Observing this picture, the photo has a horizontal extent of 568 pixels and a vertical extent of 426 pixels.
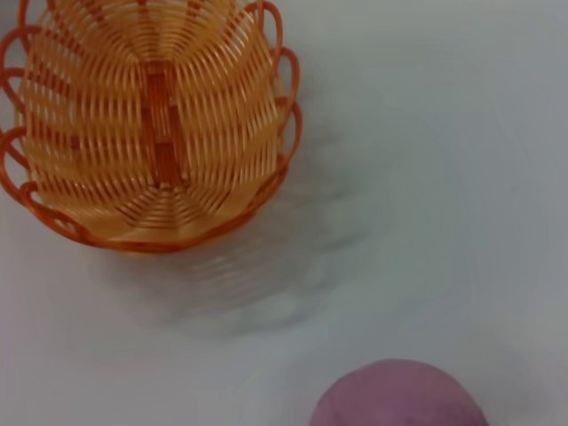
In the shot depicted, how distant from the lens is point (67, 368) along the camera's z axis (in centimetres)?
21.0

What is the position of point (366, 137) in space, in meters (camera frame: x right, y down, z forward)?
(0.039, -0.040, 0.277)

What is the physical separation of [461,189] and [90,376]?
0.186 metres

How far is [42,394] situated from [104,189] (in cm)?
8.5

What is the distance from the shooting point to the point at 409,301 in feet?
0.768

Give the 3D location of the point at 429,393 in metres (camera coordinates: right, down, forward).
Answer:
(0.044, 0.056, 0.170)

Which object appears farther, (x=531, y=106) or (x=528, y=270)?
(x=531, y=106)

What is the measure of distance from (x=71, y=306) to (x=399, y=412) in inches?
5.43

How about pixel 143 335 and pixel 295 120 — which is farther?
pixel 295 120

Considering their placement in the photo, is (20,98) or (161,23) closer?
(20,98)

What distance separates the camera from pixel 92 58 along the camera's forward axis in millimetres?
268

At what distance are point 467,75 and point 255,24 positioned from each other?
123 millimetres

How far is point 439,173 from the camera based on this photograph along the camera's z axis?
0.269 meters

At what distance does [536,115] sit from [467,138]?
44 millimetres

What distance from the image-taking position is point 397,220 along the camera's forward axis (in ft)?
0.831

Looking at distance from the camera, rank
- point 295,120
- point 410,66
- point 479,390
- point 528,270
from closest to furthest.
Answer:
point 479,390 → point 528,270 → point 295,120 → point 410,66

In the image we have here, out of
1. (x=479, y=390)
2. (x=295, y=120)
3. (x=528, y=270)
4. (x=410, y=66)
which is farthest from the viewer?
(x=410, y=66)

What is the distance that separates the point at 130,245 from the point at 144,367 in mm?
53

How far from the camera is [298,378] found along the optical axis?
0.702 feet

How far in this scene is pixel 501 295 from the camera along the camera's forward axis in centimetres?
23.8

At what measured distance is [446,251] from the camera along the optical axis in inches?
9.73

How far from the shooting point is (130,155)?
0.249 metres

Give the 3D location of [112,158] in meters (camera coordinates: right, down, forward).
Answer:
(-0.081, -0.025, 0.245)
